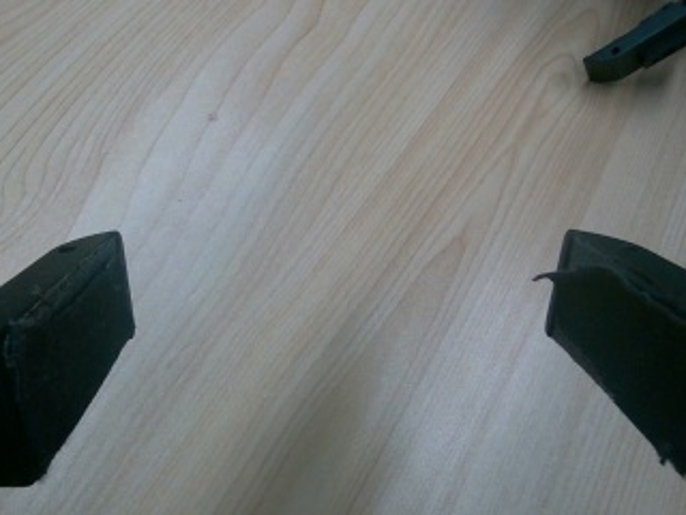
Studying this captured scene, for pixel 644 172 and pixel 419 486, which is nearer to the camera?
pixel 419 486

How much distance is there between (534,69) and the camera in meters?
0.227

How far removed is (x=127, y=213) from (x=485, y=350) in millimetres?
142

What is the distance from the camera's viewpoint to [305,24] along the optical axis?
219 millimetres

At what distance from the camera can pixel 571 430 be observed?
16.5 centimetres

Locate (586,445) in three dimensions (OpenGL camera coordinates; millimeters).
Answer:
(82, -64, -164)

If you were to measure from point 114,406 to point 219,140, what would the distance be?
10.8 cm

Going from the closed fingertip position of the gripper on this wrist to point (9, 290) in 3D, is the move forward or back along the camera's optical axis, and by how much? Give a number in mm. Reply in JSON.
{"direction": "back", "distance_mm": 46}

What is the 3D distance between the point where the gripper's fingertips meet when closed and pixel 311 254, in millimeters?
65

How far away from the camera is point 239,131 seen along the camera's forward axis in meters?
0.191

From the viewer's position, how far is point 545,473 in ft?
0.519

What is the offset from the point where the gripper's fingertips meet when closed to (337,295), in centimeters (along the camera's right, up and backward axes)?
(-0.3, -1.2, -5.9)

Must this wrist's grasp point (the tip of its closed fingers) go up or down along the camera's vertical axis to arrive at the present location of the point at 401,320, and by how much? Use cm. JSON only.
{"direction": "down", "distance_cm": 2.1}

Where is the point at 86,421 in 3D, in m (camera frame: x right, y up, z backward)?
(-0.082, -0.053, -0.143)

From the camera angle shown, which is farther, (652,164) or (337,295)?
(652,164)

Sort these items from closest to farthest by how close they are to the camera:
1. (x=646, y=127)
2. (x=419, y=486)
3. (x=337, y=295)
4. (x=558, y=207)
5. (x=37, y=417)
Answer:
(x=37, y=417) → (x=419, y=486) → (x=337, y=295) → (x=558, y=207) → (x=646, y=127)

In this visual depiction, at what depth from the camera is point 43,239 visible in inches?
6.41

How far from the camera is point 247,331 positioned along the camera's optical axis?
161mm

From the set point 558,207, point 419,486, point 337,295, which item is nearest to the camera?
point 419,486

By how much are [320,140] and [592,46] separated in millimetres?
150

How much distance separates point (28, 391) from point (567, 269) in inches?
3.65

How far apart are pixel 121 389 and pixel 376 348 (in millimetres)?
87

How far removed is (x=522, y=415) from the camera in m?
0.164

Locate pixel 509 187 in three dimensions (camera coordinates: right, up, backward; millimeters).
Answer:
(69, 29, -199)

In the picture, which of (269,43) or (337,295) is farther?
(269,43)

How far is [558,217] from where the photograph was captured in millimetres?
197

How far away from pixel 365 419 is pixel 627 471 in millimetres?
89
